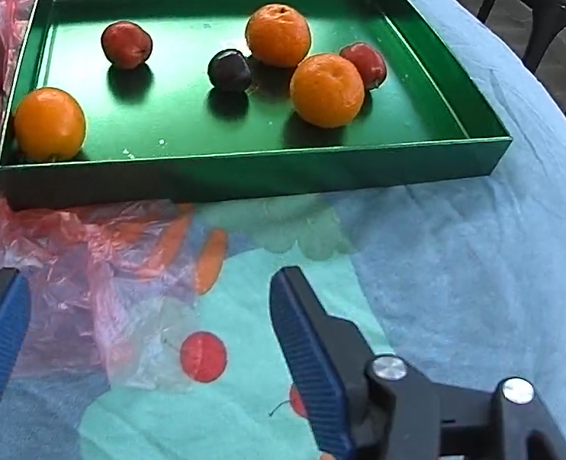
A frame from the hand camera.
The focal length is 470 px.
1. Which is farther away in this picture, the spot at pixel (x=38, y=219) or the spot at pixel (x=189, y=82)?
The spot at pixel (x=189, y=82)
2. Work out whether the spot at pixel (x=426, y=196) or the spot at pixel (x=41, y=400) is the more distant one.
The spot at pixel (x=426, y=196)
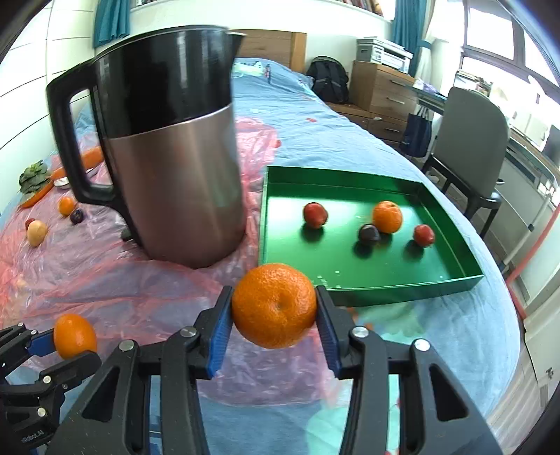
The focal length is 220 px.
3. Which is farther away in this picture, the spot at pixel (x=214, y=96) or the spot at pixel (x=169, y=188)?
The spot at pixel (x=169, y=188)
4. Work out whether the spot at pixel (x=393, y=138) or the spot at pixel (x=270, y=67) is the more distant one.
The spot at pixel (x=393, y=138)
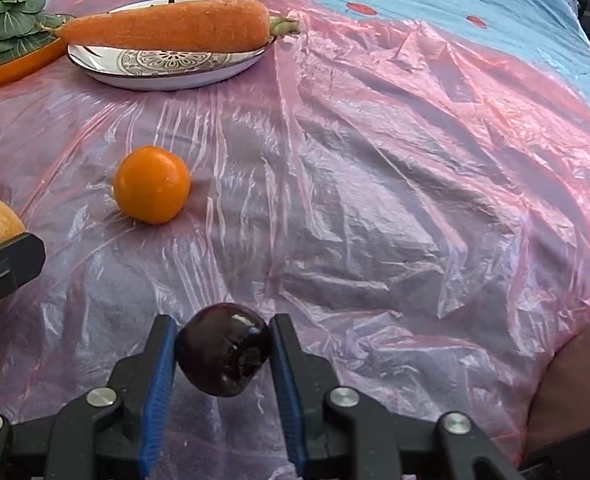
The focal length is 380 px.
5. Which is farther away in this picture, the spot at pixel (x=418, y=295) or the spot at pixel (x=272, y=404)?
The spot at pixel (x=418, y=295)
6. Work out whether the spot at pixel (x=419, y=46) or the spot at pixel (x=117, y=235) is the more distant one.
The spot at pixel (x=419, y=46)
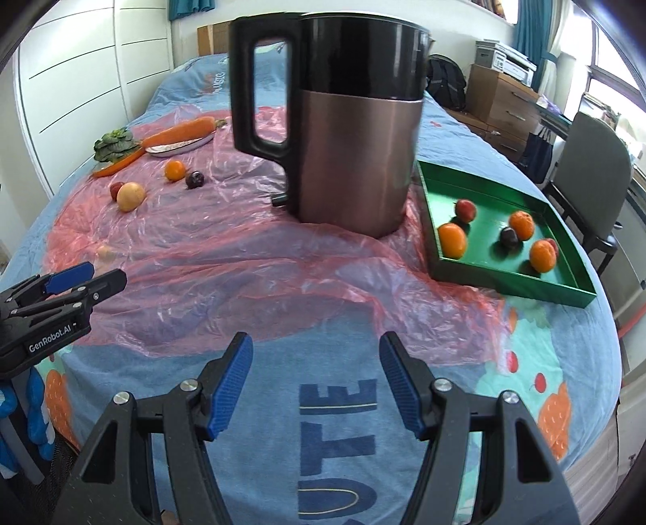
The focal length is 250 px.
7. Which is farther away in this picture, the spot at pixel (x=188, y=175) or the spot at pixel (x=322, y=376)?
The spot at pixel (x=188, y=175)
8. Work out whether the spot at pixel (x=511, y=146) or the spot at pixel (x=187, y=305) is the more distant one.
The spot at pixel (x=511, y=146)
